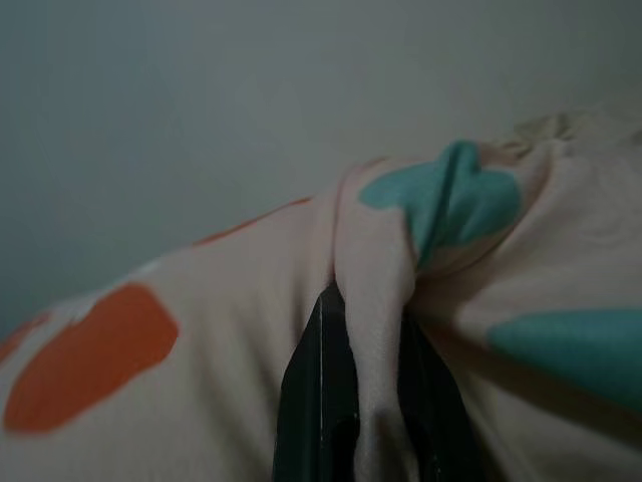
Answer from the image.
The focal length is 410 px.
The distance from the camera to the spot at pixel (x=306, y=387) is 7.0 cm.
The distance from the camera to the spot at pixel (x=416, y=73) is 88.2 cm.
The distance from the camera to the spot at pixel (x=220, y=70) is 86.9 cm.
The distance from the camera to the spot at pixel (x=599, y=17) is 86.4 cm.
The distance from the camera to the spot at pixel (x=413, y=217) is 9.2 cm.
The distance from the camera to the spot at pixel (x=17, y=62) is 84.3 cm.
